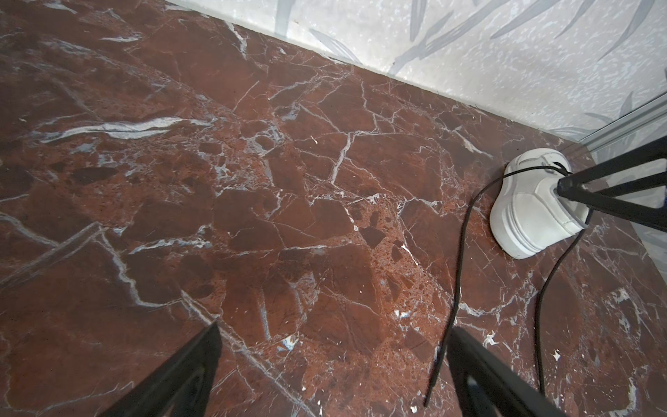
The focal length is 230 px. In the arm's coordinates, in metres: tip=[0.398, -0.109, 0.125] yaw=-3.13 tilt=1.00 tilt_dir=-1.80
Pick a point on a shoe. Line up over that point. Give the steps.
Shoe: at (536, 218)
Spot straight below the gripper: (280, 343)
Offset right in the picture ≈ 0.291 m
Offset up in the picture ≈ 0.125 m
Picture right, in the arm's axes = (cos(yaw), sin(yaw)) = (cos(-3.13), sin(-3.13)) = (-1.000, -0.012)
Picture up, in the arm's axes = (-sin(yaw), cos(yaw)) = (0.012, -1.000)
Move = offset right * picture right + offset up * picture up = 0.291 * (-1.000, -0.012) + 0.125 * (0.012, -1.000) = (-0.289, -0.128) m
Target = tip + move = (0.398, -0.109) + (-0.289, -0.128) = (0.109, -0.237) m
Length of the move = sqrt((-0.289)^2 + (-0.128)^2) = 0.316 m
Lined up before the move (within 0.02 m)? 0.316 >= 0.02, so no
